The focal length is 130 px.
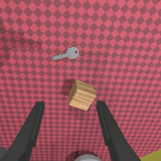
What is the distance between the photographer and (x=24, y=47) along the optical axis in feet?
0.65

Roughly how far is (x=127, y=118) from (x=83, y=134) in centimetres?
10.9

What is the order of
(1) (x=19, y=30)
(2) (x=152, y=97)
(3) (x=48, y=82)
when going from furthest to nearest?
(2) (x=152, y=97) > (3) (x=48, y=82) > (1) (x=19, y=30)

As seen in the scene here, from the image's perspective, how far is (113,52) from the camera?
213 mm

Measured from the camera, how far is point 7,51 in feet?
0.66

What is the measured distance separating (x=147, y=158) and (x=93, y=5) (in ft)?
6.29

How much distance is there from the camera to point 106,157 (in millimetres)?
362

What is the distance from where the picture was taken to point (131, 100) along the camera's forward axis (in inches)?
10.47

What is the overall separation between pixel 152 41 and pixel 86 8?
0.386 ft

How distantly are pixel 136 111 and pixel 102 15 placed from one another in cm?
20.7

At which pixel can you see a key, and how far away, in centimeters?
(68,54), 20.6 centimeters

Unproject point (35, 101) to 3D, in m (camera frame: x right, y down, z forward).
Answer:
(-0.091, 0.041, 0.251)

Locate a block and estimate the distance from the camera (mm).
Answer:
(81, 95), 208 mm

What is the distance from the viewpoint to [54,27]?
188mm

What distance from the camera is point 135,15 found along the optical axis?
189 millimetres

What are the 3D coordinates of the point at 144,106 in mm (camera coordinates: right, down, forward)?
(135, 54, 276)

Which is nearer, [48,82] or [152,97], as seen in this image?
[48,82]

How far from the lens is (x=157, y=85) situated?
25.2cm
